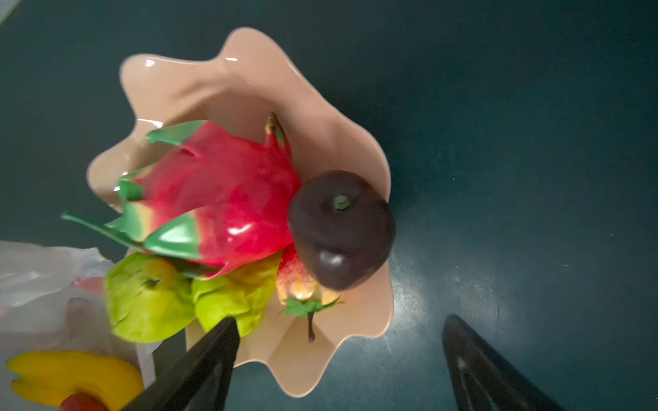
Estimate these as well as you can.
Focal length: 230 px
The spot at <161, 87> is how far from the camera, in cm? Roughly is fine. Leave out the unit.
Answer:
18
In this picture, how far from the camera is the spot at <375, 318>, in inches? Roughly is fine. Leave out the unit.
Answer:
6
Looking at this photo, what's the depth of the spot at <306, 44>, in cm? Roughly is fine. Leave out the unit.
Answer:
19
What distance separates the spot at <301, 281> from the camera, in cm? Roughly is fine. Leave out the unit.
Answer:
15
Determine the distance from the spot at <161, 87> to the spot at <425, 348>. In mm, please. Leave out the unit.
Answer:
305
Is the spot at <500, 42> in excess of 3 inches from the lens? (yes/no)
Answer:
Yes.
